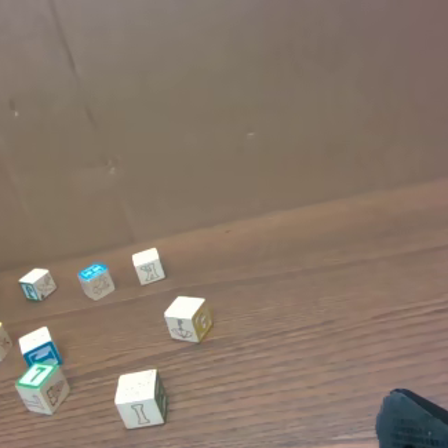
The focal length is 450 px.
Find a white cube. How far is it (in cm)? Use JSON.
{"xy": [139, 397], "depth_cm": 32.6}
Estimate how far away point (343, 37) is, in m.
0.515
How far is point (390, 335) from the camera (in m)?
0.347
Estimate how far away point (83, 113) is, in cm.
59.0
